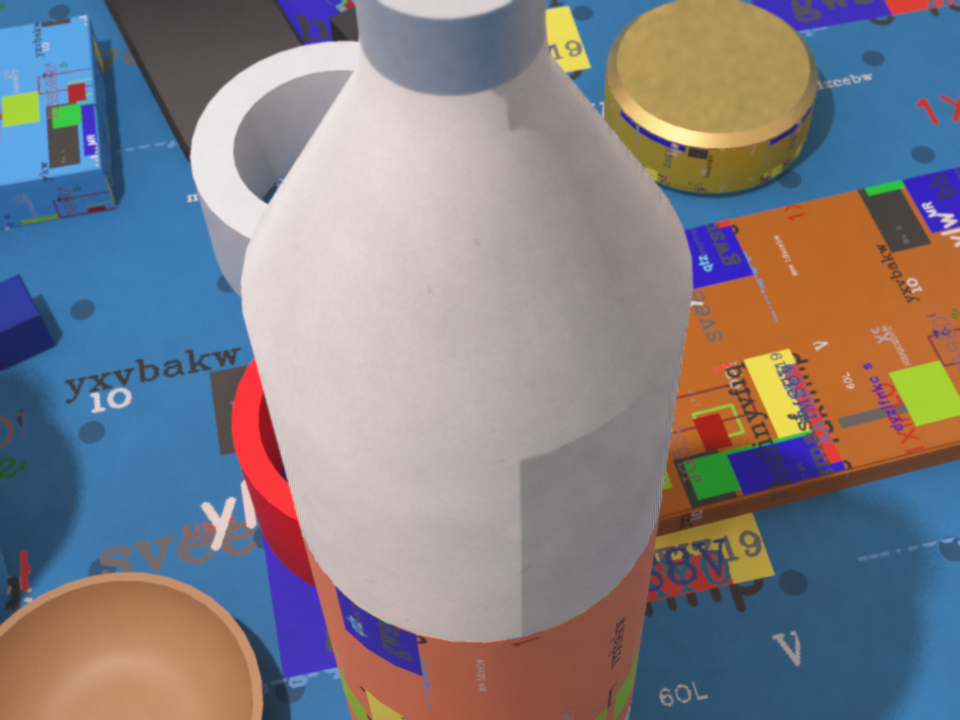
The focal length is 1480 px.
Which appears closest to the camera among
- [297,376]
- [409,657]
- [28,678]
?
[297,376]

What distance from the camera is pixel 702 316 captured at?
0.552 meters

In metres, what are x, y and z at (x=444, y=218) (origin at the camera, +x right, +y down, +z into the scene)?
(-0.006, -0.023, 0.243)

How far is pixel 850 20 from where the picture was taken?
657 mm

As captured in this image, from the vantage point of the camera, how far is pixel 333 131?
0.253 m

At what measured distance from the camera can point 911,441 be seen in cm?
51.9

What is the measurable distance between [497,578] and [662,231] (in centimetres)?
8.0

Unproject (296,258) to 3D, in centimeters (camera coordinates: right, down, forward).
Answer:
(-3.3, -1.8, 26.5)

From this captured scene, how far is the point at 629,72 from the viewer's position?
1.949 feet

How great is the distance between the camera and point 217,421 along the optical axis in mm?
547

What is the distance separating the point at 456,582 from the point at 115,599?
0.218 m

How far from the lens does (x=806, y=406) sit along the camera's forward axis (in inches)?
20.81

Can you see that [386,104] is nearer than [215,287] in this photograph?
Yes

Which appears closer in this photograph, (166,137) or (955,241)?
(955,241)

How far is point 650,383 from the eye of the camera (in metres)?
0.273

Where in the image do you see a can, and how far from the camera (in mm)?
[710, 94], 586 mm

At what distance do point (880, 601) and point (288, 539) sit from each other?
0.199 metres

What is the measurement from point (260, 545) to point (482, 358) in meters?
0.281
